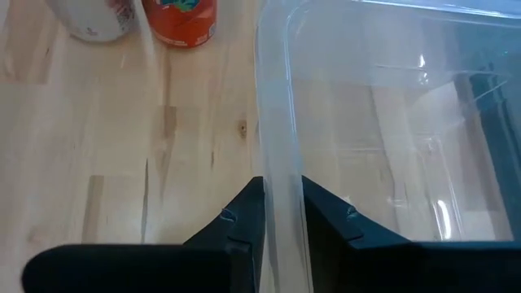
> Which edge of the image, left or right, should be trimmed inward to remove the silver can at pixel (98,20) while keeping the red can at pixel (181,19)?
left
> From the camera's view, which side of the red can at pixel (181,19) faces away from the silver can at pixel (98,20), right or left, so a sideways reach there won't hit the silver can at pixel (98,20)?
right
